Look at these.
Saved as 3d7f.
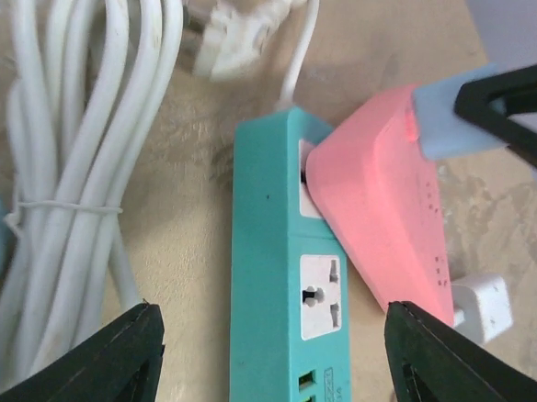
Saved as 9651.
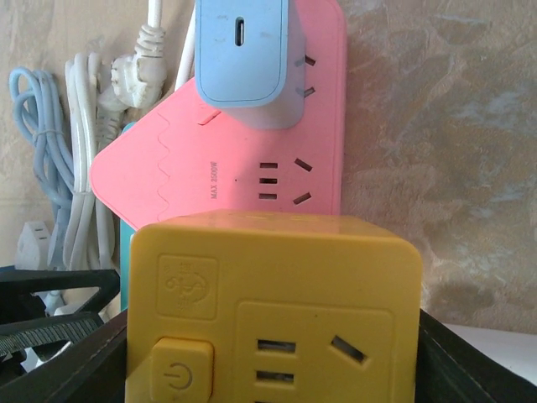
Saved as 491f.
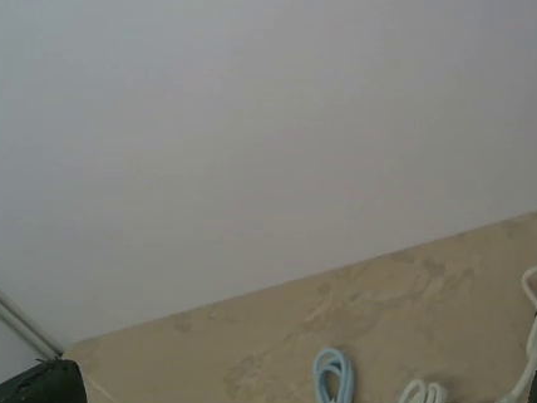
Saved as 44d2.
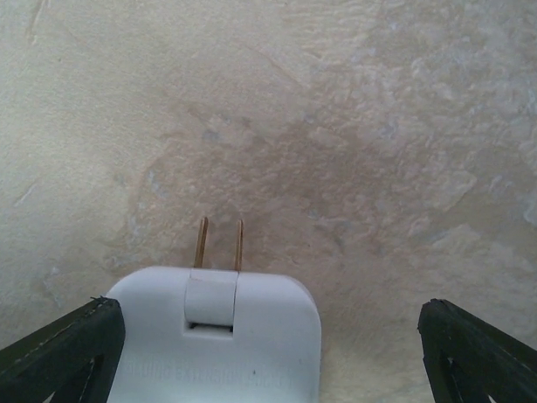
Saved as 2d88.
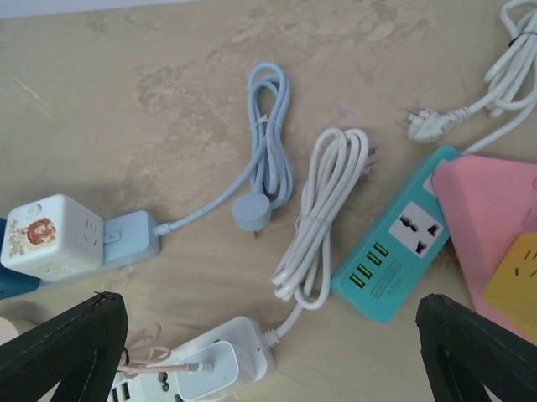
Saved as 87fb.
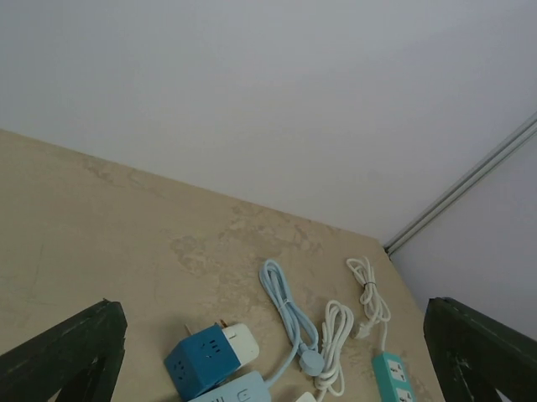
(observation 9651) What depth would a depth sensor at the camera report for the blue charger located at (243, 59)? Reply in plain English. Estimated at 9.3 cm.
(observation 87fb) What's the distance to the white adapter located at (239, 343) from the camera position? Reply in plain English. Roughly 46.3 cm.
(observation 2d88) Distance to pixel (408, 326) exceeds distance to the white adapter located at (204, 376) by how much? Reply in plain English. Pixel (408, 326) is farther by 5.6 cm.
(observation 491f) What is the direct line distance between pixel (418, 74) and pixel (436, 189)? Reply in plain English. About 17.3 cm, straight-line.
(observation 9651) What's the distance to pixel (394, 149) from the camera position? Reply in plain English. 14.3 cm.
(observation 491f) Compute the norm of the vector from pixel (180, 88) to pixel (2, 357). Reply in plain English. roughly 67.2 cm
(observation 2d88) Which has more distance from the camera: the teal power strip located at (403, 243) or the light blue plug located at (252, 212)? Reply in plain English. The light blue plug is the farther one.
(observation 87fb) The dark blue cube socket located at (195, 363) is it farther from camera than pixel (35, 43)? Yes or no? No
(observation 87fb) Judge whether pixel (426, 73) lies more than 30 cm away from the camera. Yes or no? Yes
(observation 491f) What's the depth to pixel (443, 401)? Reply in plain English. It's 48.0 cm away.
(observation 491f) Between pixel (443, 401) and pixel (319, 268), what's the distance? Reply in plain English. That's roughly 35.3 cm.
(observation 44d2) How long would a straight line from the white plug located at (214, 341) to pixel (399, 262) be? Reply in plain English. 6.3 cm
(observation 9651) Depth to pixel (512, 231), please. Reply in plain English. I'd estimate 12.0 cm.
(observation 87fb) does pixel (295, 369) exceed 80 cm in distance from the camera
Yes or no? No
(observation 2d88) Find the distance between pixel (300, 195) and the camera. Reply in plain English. I'd estimate 33.2 cm.
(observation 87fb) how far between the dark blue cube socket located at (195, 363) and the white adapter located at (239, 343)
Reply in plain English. Approximately 10.8 cm.
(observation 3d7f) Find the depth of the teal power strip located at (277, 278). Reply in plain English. Estimated at 14.0 cm.
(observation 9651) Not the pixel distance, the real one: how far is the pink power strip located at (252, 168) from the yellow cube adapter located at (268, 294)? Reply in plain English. roughly 7.7 cm
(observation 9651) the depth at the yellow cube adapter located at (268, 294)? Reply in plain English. Around 6.6 cm.
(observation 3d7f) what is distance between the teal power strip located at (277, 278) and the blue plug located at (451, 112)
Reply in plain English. ~12.8 cm
